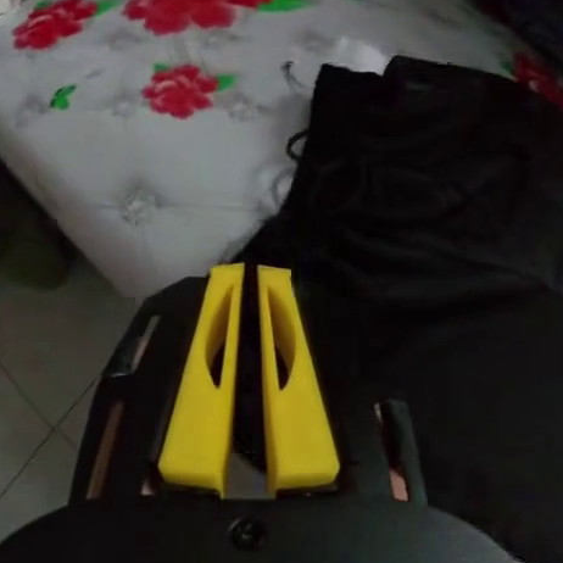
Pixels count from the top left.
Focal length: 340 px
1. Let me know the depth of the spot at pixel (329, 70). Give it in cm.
Around 29.5cm
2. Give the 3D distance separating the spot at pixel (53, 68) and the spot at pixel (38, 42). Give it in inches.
Around 3.2in
